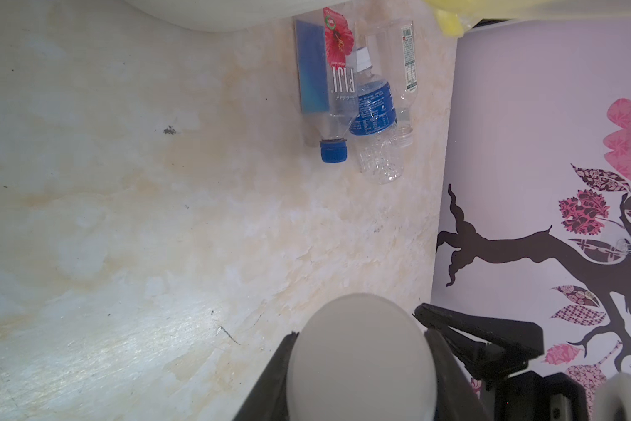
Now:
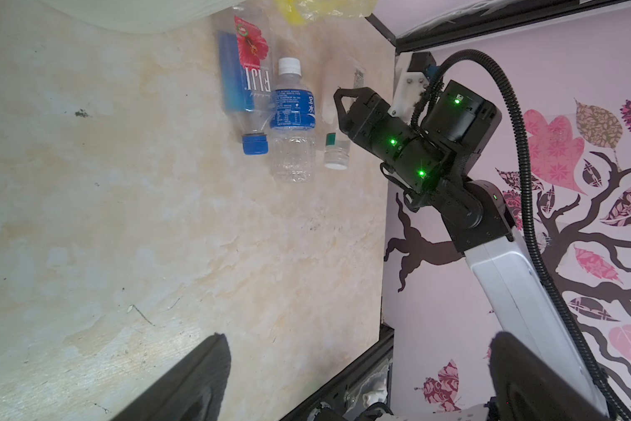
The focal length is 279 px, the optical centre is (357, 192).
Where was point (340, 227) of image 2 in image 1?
[400, 226]
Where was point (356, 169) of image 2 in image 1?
[416, 164]
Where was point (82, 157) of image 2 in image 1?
[172, 179]
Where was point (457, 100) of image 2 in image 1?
moved
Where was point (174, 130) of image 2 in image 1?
[255, 139]
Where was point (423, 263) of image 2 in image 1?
[476, 259]
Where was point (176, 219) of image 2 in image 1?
[257, 235]
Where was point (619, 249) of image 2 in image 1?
out of view
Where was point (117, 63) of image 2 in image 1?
[201, 69]
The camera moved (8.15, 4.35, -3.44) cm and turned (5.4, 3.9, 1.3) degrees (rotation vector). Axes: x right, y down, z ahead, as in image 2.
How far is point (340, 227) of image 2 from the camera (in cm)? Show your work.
In image 1: (400, 226)
Lens distortion: small
Without the rotation = (400, 226) rotated by (-5.4, -3.9, -1.3) degrees = (382, 252)
Disparity in x = 382 - 340 = 42 px
Pixels from centre = 382 - 357 = 25 px
Depth = (focal length * move right - pixels from centre * move ahead) / disparity = (279 * 8.15 - 25 * (-3.44)) / 42 = (2273.85 - (-86)) / 42 = 2359.85 / 42 = 56.2 cm
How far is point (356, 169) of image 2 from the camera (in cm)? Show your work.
In image 1: (416, 164)
Lens distortion: small
Without the rotation = (416, 164) rotated by (-5.4, -3.9, -1.3) degrees = (396, 189)
Disparity in x = 396 - 356 = 40 px
Pixels from centre = 396 - 357 = 39 px
Depth = (focal length * move right - pixels from centre * move ahead) / disparity = (279 * 8.15 - 39 * (-3.44)) / 40 = (2273.85 - (-134.16)) / 40 = 2408.01 / 40 = 60.2 cm
